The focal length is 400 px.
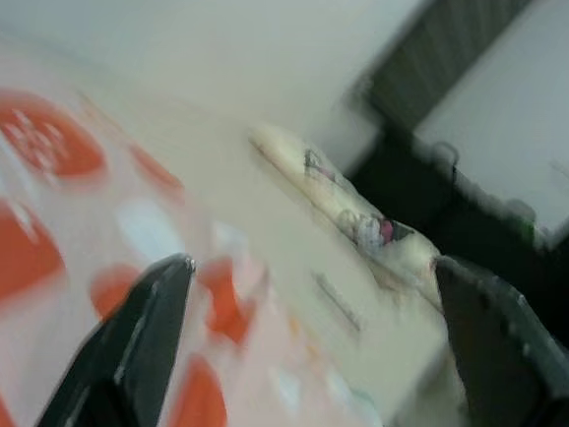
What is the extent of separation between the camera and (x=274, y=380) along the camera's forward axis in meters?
0.25

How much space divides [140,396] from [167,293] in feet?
0.08

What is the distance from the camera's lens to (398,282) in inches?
41.31

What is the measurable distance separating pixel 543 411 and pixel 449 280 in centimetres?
4.0

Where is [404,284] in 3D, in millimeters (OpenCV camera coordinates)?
(319, 190, 1075)

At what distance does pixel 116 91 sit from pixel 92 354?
875 millimetres

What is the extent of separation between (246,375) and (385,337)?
0.64 m

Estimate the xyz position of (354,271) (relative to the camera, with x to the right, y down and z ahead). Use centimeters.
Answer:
(16.7, 13.7, 95.9)

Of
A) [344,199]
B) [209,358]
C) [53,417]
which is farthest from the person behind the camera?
[344,199]

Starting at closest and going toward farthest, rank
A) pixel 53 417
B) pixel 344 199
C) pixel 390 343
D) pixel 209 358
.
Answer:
pixel 53 417, pixel 209 358, pixel 390 343, pixel 344 199

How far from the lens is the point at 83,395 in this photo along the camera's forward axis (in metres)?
0.07

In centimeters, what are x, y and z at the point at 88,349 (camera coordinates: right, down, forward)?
(-3.6, 2.5, 7.4)

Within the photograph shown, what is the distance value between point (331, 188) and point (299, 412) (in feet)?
3.30

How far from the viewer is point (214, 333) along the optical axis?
241mm

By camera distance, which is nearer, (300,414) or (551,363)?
(551,363)

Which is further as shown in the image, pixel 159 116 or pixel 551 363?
pixel 159 116

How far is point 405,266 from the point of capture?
3.828ft

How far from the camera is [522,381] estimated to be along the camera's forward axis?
7.4cm

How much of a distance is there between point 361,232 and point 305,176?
22.7 cm

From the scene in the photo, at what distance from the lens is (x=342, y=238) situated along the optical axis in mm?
1095

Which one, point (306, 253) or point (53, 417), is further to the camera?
point (306, 253)

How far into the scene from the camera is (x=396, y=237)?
3.735 feet

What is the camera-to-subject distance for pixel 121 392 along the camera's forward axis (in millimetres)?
69
